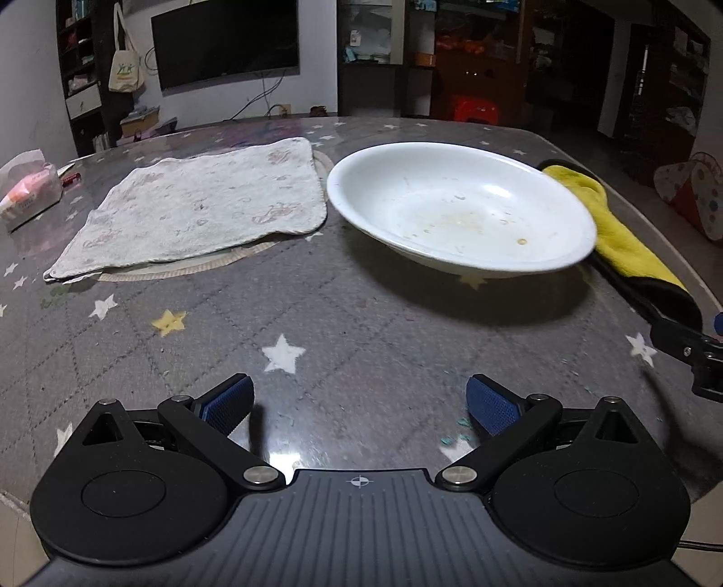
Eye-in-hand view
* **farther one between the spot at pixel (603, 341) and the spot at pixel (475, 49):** the spot at pixel (475, 49)
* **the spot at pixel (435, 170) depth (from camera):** 13.1 inches
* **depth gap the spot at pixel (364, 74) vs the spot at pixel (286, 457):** 66.4 inches
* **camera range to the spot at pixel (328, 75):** 75.6 inches
